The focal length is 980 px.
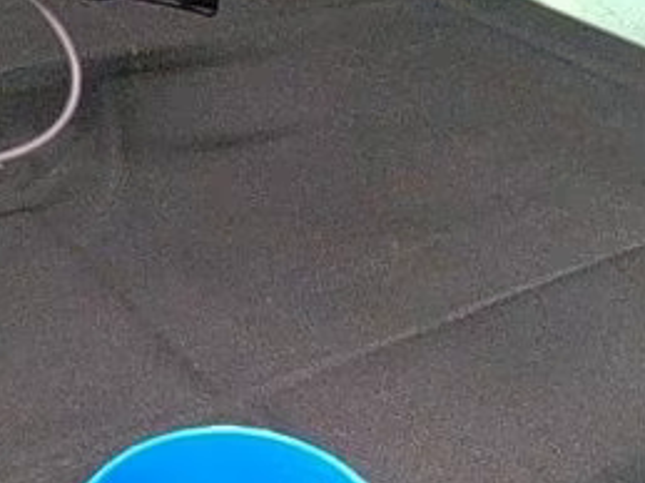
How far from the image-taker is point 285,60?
53.8 centimetres

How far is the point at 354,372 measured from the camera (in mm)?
324

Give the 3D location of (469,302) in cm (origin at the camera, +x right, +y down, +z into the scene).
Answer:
(5.1, 2.2, 36.1)

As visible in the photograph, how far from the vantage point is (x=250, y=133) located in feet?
1.523

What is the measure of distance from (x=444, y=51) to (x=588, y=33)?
0.090 meters

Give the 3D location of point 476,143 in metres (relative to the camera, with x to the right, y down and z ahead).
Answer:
(0.068, -0.044, 0.467)

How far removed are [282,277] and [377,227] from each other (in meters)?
0.053

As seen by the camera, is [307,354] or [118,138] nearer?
[307,354]

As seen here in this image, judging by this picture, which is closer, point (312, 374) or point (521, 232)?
point (312, 374)

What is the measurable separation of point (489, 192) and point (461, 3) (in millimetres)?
230

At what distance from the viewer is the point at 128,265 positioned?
0.366 m

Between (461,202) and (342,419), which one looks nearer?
(342,419)

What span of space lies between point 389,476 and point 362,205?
6.03 inches

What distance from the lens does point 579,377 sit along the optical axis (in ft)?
1.089

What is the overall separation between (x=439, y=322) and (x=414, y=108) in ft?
0.562

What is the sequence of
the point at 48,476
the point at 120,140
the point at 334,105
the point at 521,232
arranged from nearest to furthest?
1. the point at 48,476
2. the point at 521,232
3. the point at 120,140
4. the point at 334,105

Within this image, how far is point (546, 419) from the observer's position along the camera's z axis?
1.026 ft

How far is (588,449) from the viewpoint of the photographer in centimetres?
30.3

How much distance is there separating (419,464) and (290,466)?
0.412 ft

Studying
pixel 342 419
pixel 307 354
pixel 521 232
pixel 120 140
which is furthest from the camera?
pixel 120 140

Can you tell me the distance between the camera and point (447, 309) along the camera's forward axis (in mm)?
357

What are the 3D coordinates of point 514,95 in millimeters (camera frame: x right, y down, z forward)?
(93, -72, 514)

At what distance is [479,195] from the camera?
16.80 inches
